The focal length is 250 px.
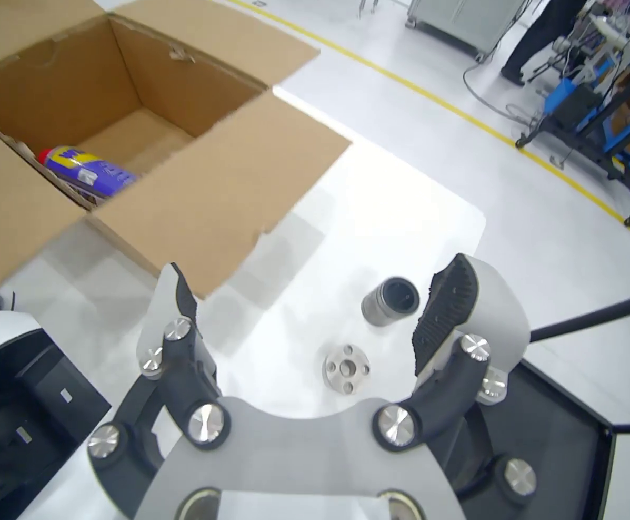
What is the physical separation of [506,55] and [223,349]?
13.812 ft

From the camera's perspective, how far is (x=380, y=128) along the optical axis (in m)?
1.625

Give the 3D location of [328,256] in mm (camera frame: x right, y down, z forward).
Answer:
(18, -4, 393)

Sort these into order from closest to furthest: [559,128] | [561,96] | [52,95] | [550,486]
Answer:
1. [52,95]
2. [550,486]
3. [559,128]
4. [561,96]

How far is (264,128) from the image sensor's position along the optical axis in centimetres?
26.1

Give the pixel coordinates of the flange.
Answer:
(347, 369)

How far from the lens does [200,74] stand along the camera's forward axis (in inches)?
12.72

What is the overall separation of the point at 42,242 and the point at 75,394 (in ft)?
1.944

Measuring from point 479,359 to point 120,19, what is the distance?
562mm

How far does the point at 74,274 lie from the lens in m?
0.318

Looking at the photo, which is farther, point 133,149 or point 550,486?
point 550,486

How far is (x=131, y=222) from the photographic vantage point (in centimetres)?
19.5

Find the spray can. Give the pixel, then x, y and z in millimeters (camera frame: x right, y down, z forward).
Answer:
(85,168), at (-298, -118, 303)

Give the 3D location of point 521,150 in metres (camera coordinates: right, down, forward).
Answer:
(1.549, -0.813, 1.792)

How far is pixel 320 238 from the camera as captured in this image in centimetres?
40.3

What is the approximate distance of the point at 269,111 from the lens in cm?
27.3

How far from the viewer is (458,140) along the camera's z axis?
5.615 feet

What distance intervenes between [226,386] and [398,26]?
352.0cm

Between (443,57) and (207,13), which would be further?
(443,57)
